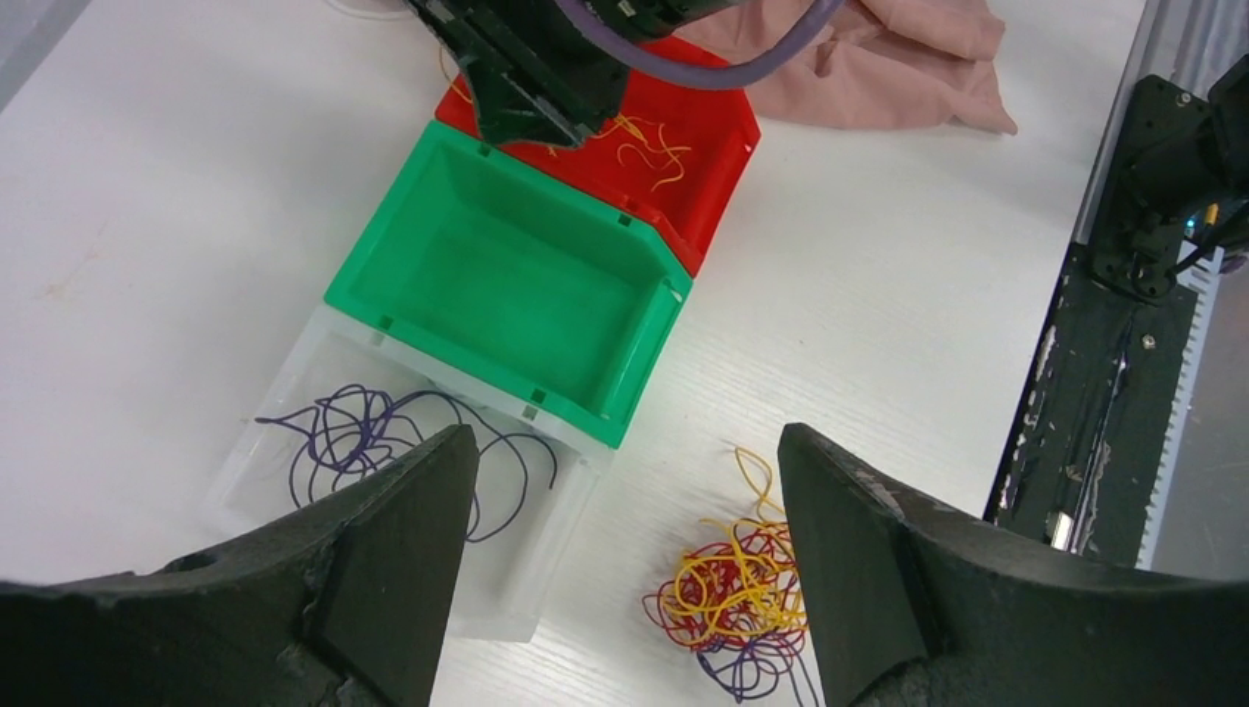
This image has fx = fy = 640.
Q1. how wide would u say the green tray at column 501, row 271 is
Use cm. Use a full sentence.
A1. Side to side, the width of the green tray at column 501, row 271 is about 11.9 cm.

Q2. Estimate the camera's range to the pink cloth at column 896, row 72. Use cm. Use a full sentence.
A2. The camera is separated from the pink cloth at column 896, row 72 by 46.5 cm.

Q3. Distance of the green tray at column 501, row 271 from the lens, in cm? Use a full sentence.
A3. The green tray at column 501, row 271 appears at a camera distance of 42.5 cm.

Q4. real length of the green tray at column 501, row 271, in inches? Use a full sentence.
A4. Physically, the green tray at column 501, row 271 is about 7.1 in in length.

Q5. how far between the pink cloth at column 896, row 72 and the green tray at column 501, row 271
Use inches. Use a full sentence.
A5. In the real scene, the pink cloth at column 896, row 72 and the green tray at column 501, row 271 are separated by 12.7 in, point to point.

